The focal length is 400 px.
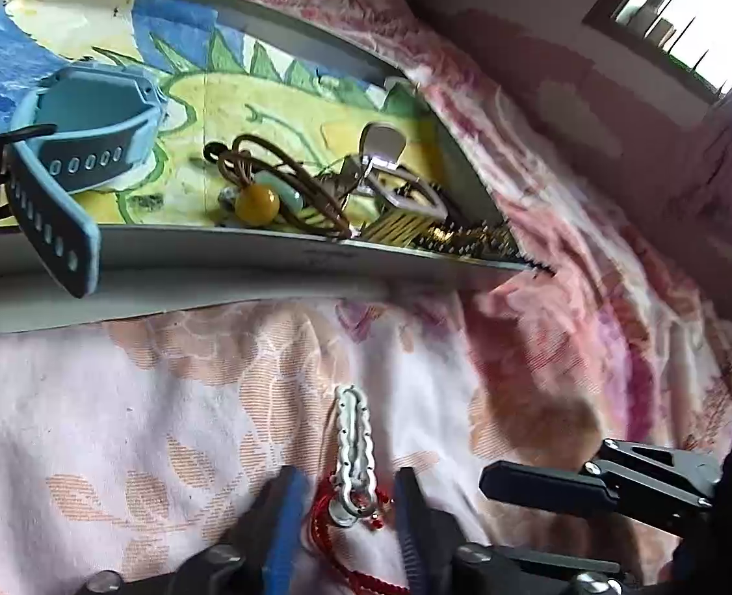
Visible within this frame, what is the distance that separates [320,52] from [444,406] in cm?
30.5

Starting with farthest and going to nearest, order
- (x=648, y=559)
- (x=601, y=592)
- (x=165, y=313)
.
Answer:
(x=648, y=559)
(x=165, y=313)
(x=601, y=592)

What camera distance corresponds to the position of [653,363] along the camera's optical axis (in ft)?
0.953

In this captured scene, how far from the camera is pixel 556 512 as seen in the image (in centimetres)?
13.2

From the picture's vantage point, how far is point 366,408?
15.2 centimetres

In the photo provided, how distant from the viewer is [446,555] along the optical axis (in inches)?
2.76

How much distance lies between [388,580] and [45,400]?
11.6cm

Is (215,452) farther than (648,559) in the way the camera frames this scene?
No

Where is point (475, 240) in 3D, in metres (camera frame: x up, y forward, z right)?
(0.036, 0.235, 0.066)

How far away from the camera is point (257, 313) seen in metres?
0.138

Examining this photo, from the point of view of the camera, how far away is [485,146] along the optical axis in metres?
0.567

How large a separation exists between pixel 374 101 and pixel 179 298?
266 millimetres

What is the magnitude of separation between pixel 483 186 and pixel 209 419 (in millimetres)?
263

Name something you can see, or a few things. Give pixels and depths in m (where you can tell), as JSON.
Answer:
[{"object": "shallow grey tray", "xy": [220, 257], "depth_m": 0.128}, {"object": "yellow bead", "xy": [259, 201], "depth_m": 0.154}, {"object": "silver wavy hair clip", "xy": [355, 445], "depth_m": 0.136}, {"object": "blue watch", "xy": [74, 146], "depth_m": 0.083}, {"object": "red string bracelet", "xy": [353, 549]}]

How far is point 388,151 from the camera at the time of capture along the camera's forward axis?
19.6 cm

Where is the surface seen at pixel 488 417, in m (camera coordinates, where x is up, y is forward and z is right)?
(-0.062, 0.200, 0.066)

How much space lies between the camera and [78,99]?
0.328 ft

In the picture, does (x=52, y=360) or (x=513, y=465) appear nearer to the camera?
(x=52, y=360)
